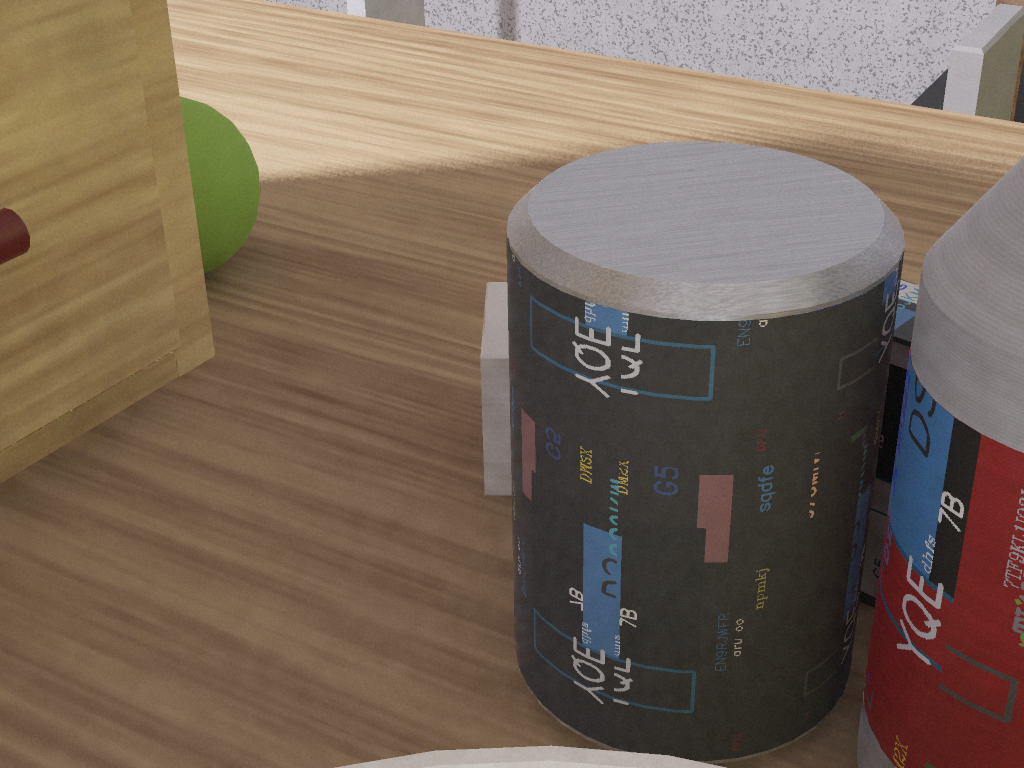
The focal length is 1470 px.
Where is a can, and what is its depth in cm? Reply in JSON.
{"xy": [695, 440], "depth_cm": 25.7}
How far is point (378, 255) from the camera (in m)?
0.516
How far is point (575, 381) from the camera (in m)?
0.262
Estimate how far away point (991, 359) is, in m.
0.228
